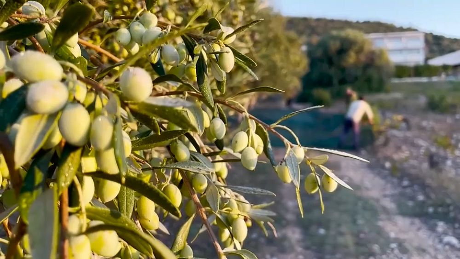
Q1. What does the narrow green leaf at (141,190) measure lengthwise? Round it.
A1. 5 cm.

